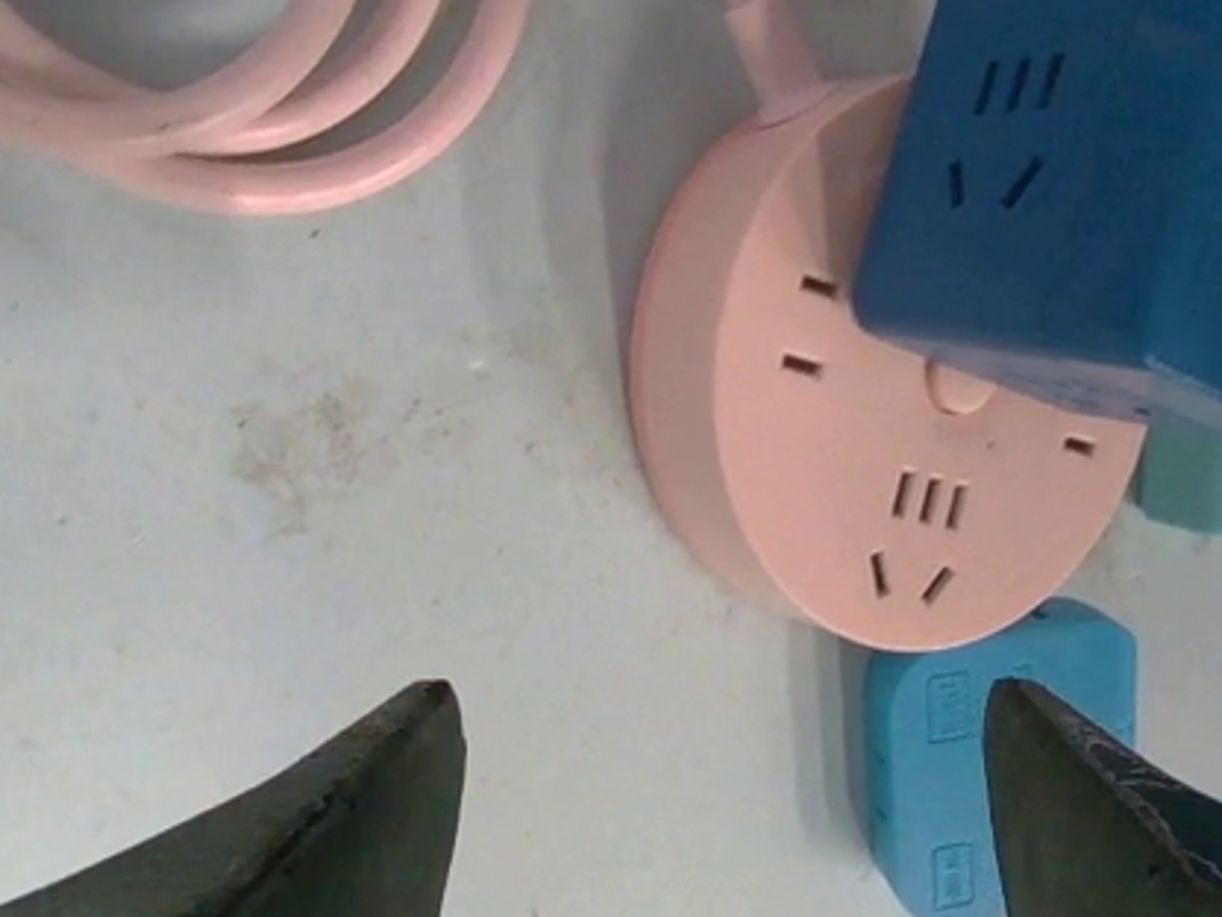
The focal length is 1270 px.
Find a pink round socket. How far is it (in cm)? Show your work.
Location: (882, 492)
Edges: (697, 171), (1008, 624)
Apparent span = sqrt((1008 - 697)**2 + (624 - 171)**2) = 549 px
Actual span ~ 9.9 cm
Depth = focal length * actual span / apparent span = 1270 * 9.9 / 549 = 22.9 cm
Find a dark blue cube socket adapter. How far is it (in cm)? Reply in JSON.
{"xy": [1194, 116], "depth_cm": 15.2}
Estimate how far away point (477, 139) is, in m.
0.196
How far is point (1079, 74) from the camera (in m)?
0.167
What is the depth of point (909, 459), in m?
0.217
